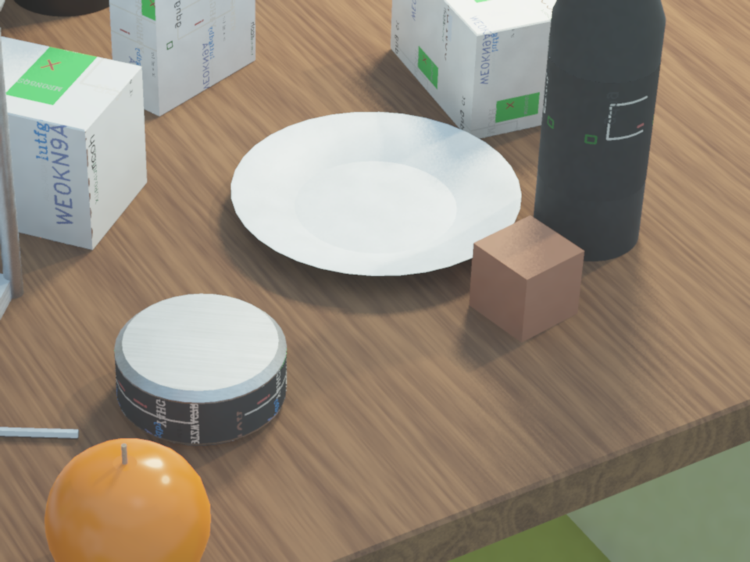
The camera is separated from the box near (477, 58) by 48.2 inches.
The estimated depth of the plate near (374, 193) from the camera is 47.4 inches.
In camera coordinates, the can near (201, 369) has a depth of 40.3 inches.
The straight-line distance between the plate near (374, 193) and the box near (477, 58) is 4.0 inches.
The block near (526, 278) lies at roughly 42.5 inches from the camera.
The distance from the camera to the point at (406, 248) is 45.7 inches.
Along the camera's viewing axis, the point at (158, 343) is 40.9 inches out.
